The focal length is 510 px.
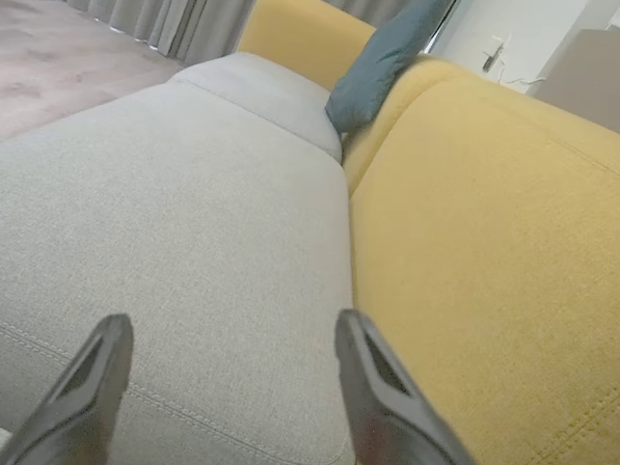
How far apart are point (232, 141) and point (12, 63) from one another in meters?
1.404

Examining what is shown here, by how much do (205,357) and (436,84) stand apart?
3.407 ft

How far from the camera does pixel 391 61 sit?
1569mm

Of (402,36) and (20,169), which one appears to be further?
(402,36)

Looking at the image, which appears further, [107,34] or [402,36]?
[107,34]

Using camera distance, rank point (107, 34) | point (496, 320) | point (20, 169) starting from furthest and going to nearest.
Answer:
1. point (107, 34)
2. point (20, 169)
3. point (496, 320)

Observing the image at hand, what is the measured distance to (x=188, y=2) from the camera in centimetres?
327.6

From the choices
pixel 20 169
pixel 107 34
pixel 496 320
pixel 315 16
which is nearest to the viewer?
pixel 496 320

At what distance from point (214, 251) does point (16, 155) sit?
27.8 cm

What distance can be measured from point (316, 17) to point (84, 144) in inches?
80.15

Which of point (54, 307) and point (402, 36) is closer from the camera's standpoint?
point (54, 307)

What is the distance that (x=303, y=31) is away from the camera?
253.8 cm

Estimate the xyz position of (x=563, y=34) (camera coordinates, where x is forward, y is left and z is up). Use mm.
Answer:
(1531, -667, 523)

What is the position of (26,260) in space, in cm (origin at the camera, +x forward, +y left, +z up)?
(44.2, 26.3, -2.4)

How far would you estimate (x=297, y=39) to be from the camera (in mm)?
2553

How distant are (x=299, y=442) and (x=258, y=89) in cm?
137.4

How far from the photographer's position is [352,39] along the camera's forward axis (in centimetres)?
250.2

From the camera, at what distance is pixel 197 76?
1511mm

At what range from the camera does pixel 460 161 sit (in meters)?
0.786

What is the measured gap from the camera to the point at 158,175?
2.350 feet

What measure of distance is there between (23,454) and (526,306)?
428 millimetres

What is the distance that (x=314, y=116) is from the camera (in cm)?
170.9

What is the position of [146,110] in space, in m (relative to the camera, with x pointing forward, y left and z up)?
(0.965, 0.310, 0.233)
